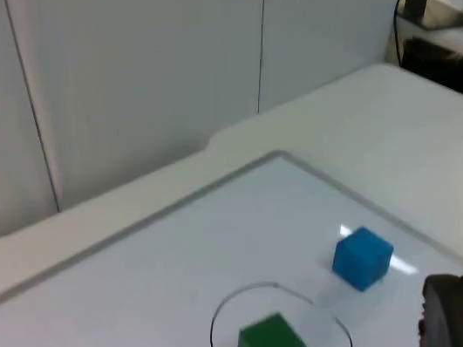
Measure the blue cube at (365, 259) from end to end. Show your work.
Actual span ≈ 6.8 cm
Opposite edges: (340, 241), (384, 274)
Span in the image = √((384 − 340)² + (274 − 241)²) = 55 px
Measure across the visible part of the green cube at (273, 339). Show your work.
Actual span ≈ 6.1 cm
Opposite edges: (239, 339), (301, 339)
Span in the image = 301 − 239 = 62 px
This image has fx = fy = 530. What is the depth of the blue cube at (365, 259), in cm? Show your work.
Depth = focal length × actual span / span in the image = 530 × 6.8 / 55 = 65.5 cm
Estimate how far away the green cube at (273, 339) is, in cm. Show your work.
Depth = focal length × actual span / span in the image = 530 × 6.1 / 62 = 52.1 cm
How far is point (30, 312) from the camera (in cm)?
59.6
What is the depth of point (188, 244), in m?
0.688
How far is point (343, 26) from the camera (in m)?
1.063
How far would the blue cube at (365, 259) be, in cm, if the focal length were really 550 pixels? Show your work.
Depth = focal length × actual span / span in the image = 550 × 6.8 / 55 = 68.0 cm
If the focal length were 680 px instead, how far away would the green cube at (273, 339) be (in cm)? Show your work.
Depth = focal length × actual span / span in the image = 680 × 6.1 / 62 = 66.9 cm
